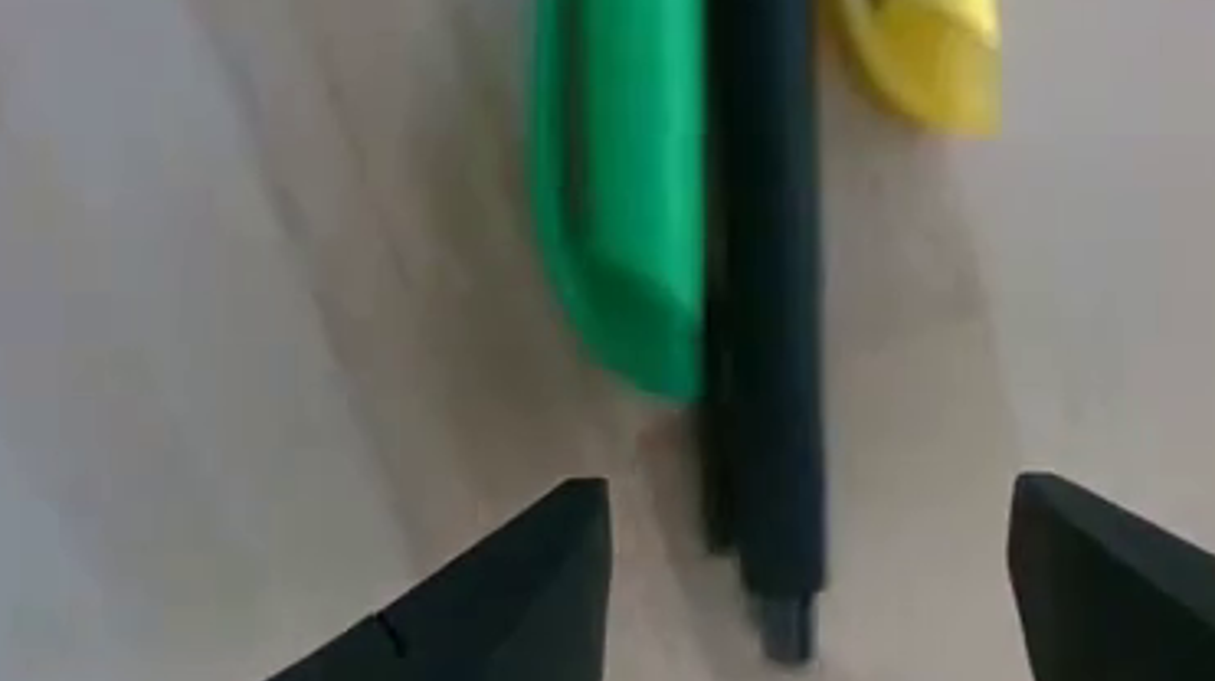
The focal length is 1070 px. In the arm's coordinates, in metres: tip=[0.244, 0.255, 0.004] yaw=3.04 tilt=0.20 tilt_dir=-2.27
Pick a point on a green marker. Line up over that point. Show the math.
Green marker: pixel (620, 80)
Spot straight below the gripper: (826, 511)
Error right in the image ≈ -0.022 m
Error up in the image ≈ 0.045 m
Image right, in the arm's axes = (cos(yaw), sin(yaw)) = (cos(3.04), sin(3.04)) = (-0.995, 0.101)
Image up, in the arm's axes = (-sin(yaw), cos(yaw)) = (-0.101, -0.995)
Move = error right × image right + error up × image up = -0.022 × (-0.995, 0.101) + 0.045 × (-0.101, -0.995) = (0.017, -0.047) m
Goal = tip + move = (0.244, 0.255) + (0.017, -0.047) = (0.261, 0.208) m
Distance to move = √(0.017² + (-0.047)²) = 0.050 m
Lined up before the move (within 0.02 m)? 0.050 ≥ 0.02, so no
